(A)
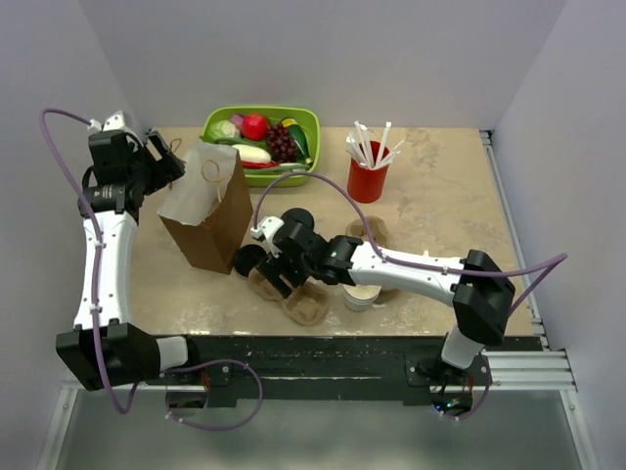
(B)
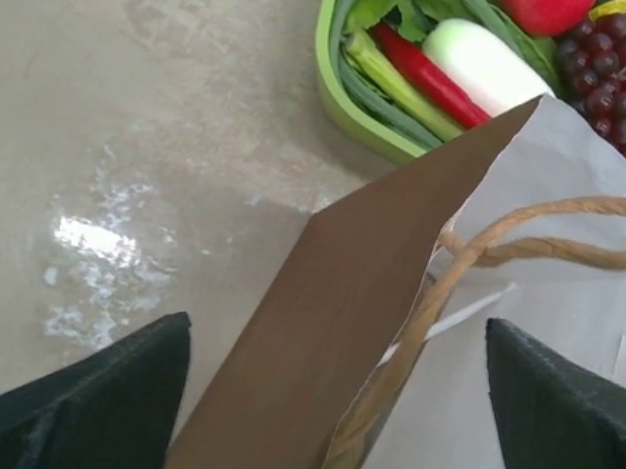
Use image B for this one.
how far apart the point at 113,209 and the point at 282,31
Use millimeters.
About 189 mm
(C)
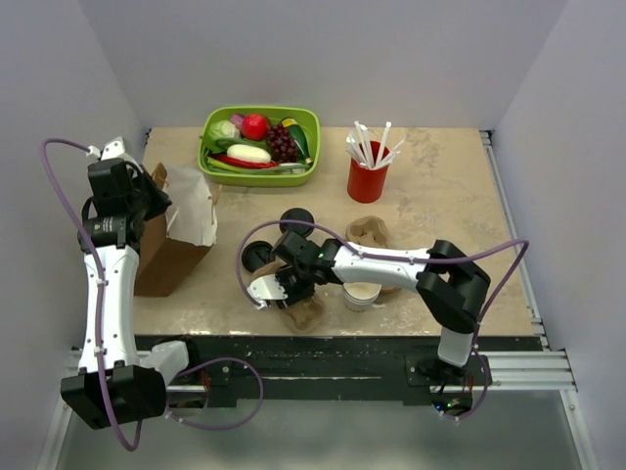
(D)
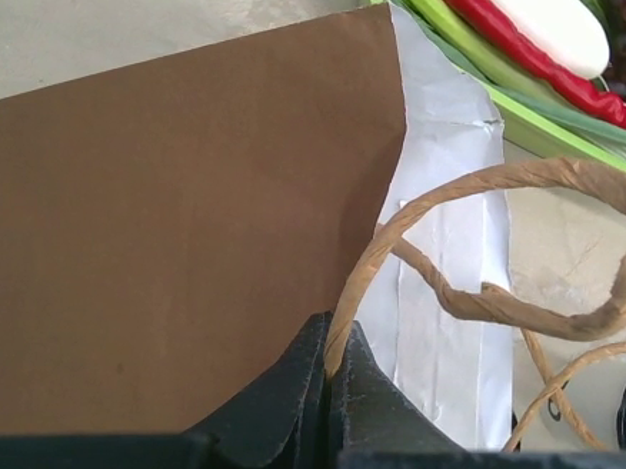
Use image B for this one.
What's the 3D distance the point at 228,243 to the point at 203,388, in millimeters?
About 103 mm
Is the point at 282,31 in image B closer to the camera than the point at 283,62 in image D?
No
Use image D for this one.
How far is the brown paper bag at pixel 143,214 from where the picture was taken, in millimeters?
About 209 mm
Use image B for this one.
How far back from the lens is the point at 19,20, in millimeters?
About 397 mm
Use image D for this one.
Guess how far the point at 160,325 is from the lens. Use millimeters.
About 193 mm
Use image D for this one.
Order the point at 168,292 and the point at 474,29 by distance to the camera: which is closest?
The point at 168,292
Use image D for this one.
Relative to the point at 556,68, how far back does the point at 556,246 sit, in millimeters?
About 69 mm
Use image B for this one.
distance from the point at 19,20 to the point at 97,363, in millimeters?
About 371 mm
